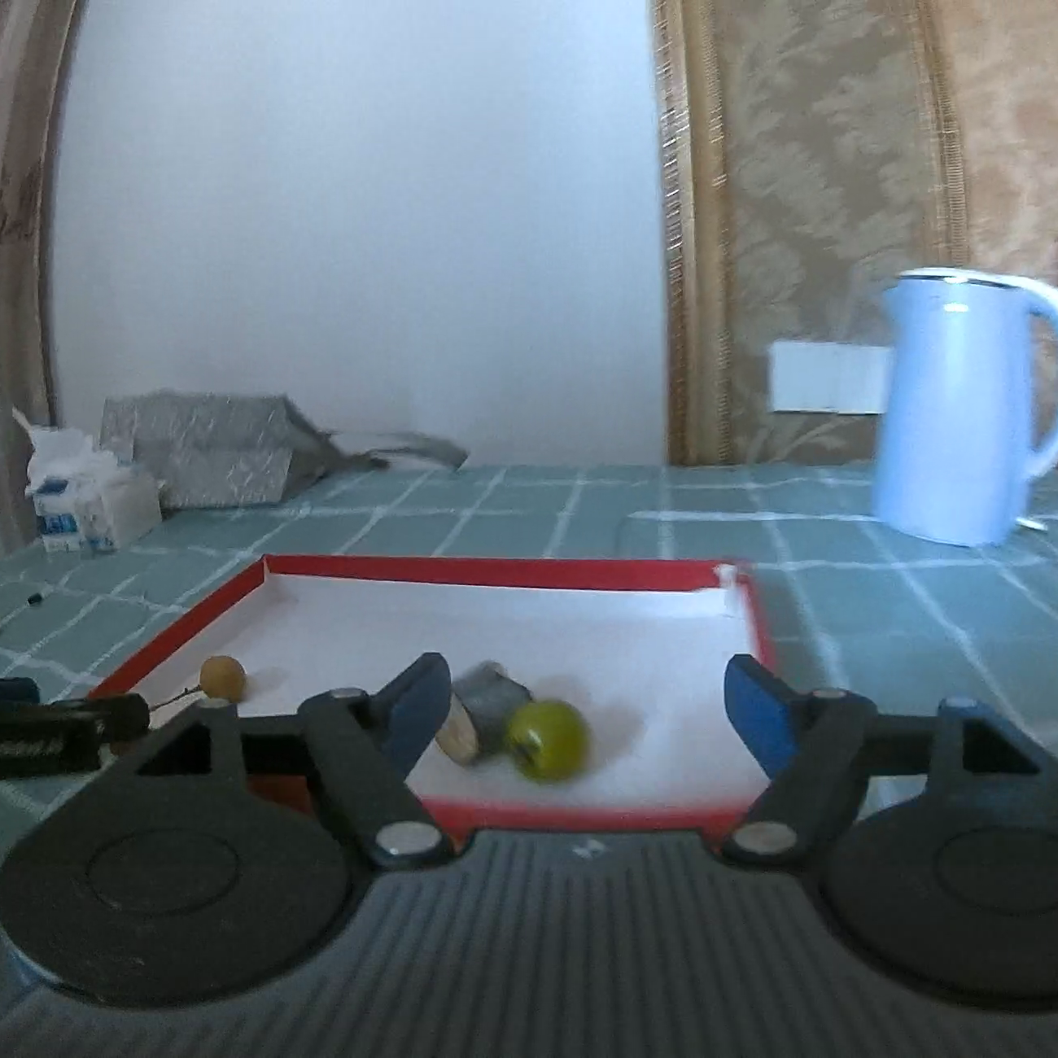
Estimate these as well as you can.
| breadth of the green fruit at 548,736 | 3 cm. |
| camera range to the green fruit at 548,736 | 22 cm. |
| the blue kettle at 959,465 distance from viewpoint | 44 cm. |
